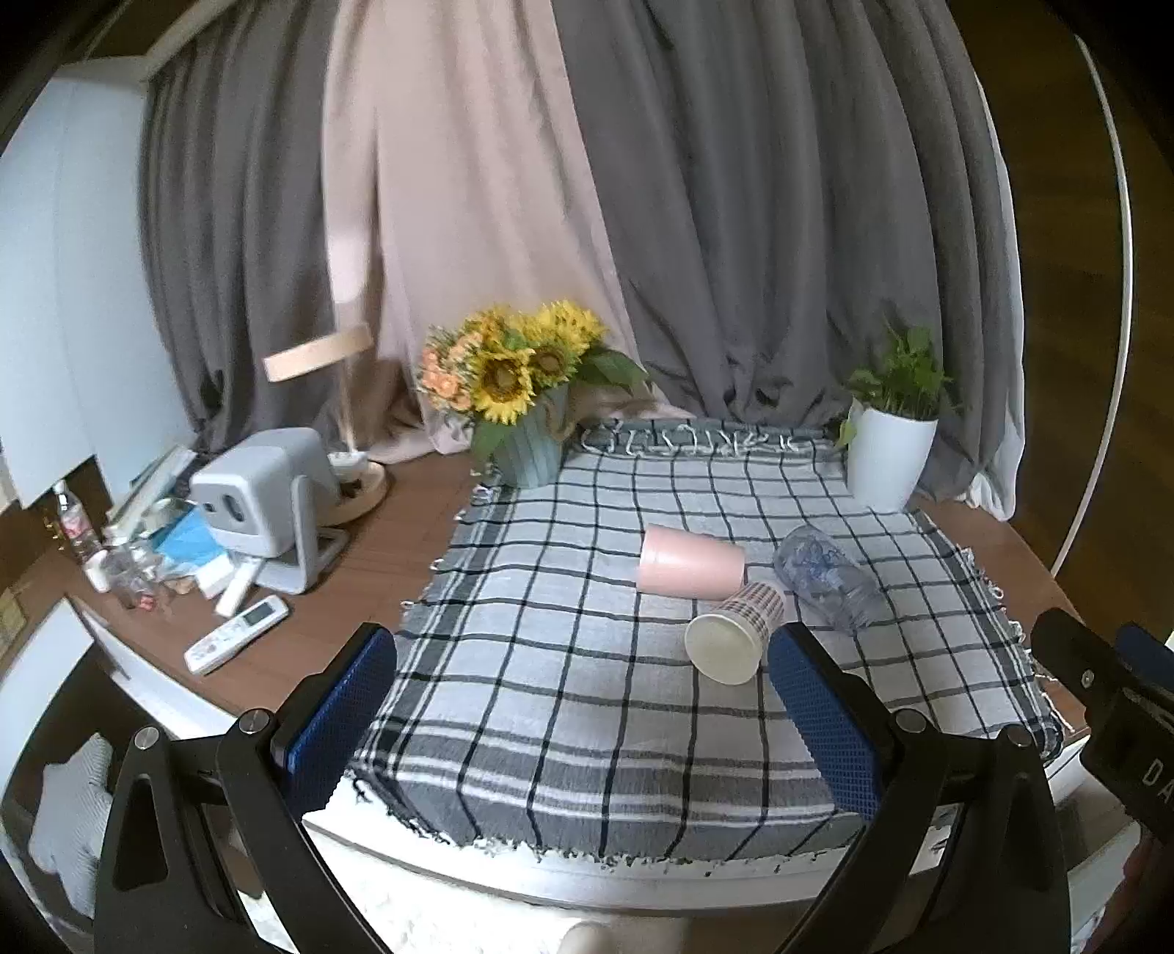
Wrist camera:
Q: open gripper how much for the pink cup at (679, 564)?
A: ~0.065 m
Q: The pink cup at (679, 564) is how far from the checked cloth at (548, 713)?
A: ~0.190 m
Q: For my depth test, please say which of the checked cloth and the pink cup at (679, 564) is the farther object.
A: The pink cup
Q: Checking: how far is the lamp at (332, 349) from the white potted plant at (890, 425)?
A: ~0.768 m
